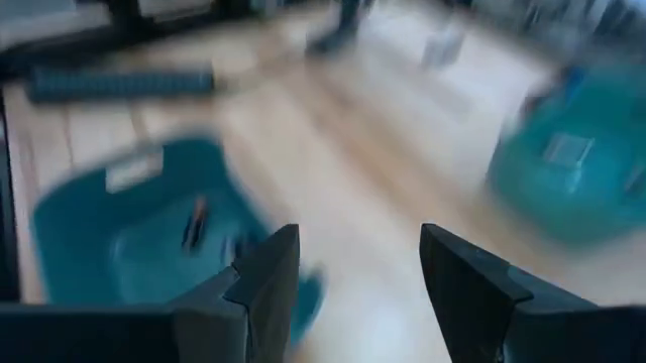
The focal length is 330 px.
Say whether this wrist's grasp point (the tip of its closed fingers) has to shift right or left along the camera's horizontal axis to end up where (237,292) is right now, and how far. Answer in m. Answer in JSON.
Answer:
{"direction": "left", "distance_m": 0.028}

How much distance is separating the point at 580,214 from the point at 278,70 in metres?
0.427

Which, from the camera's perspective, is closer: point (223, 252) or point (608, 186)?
point (223, 252)

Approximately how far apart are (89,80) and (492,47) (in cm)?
63.6

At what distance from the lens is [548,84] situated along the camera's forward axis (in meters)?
0.505

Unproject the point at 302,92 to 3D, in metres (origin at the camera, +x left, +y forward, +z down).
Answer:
(0.037, 0.470, -0.132)

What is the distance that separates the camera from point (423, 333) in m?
0.266

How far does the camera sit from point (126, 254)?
11.69 inches

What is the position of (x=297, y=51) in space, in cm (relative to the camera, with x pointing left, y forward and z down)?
(5.1, 53.9, -21.8)

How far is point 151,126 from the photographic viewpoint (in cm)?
41.3

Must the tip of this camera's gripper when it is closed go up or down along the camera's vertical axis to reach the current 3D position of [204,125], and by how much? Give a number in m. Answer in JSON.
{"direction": "up", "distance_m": 0.093}

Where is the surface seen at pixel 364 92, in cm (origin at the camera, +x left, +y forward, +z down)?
(-5.3, 47.5, -13.3)

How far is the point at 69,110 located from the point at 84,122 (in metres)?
0.037

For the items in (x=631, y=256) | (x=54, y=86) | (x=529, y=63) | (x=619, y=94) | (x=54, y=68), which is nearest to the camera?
(x=631, y=256)

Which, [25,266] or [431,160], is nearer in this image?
[25,266]

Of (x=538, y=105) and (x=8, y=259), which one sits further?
(x=538, y=105)

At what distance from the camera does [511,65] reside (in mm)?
538

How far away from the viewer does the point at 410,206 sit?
0.348 m

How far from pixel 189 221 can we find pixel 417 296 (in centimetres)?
22.8

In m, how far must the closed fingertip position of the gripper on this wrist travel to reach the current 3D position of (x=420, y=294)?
0.207

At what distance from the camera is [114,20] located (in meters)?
0.533

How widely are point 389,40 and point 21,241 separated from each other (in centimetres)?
57.1

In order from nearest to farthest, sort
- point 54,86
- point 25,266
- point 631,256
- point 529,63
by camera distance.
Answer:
point 25,266
point 631,256
point 54,86
point 529,63

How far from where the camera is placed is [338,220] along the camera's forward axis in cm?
33.4

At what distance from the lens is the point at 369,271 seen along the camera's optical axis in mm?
299

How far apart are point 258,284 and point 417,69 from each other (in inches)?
20.57

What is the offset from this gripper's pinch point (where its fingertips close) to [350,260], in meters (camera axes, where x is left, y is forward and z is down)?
(-0.011, 0.197, 0.054)
